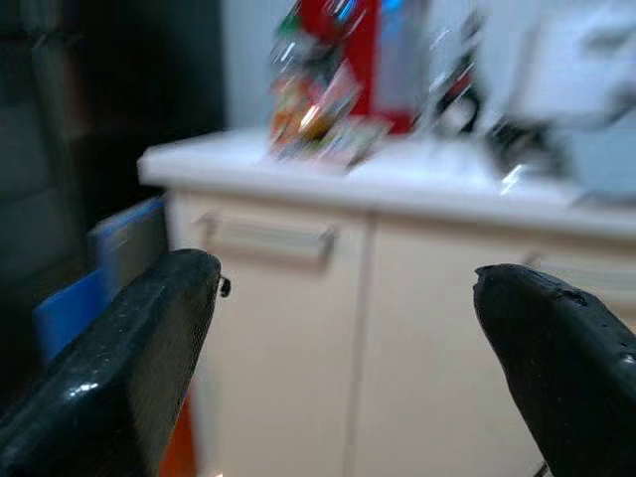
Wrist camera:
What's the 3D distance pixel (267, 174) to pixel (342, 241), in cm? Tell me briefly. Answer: The distance is about 13.1 centimetres.
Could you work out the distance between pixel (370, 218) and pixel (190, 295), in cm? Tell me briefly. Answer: Best guess: 43.7 centimetres.
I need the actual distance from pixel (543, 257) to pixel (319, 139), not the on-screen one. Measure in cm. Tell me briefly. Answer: approx 31.9 centimetres
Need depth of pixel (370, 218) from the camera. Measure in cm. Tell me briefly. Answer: 50.7 centimetres, roughly.
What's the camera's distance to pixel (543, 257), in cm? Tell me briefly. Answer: Roughly 46.2 centimetres from the viewpoint.
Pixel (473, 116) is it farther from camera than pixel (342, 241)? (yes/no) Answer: Yes
